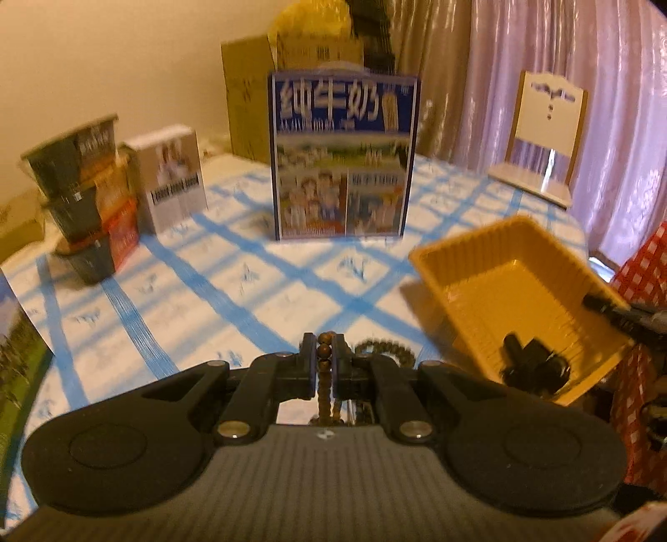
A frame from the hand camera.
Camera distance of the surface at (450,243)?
398mm from the camera.

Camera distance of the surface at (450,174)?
873mm from the camera.

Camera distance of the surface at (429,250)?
398mm from the camera.

